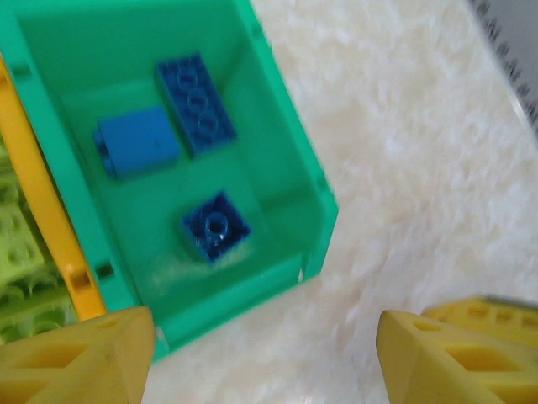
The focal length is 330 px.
Is the blue block at pixel (200, 114) located up or down from the blue lego at pixel (215, 227), as seen in the picture?
=> Up
Is the gripper opening of 5.1 cm wide enough to fit around the blue block at pixel (200, 114)? Write 1 for yes and 0 for no.
=> 1
is the blue lego at pixel (215, 227) less than 1 cm across
Write 1 for yes and 0 for no.
=> 0
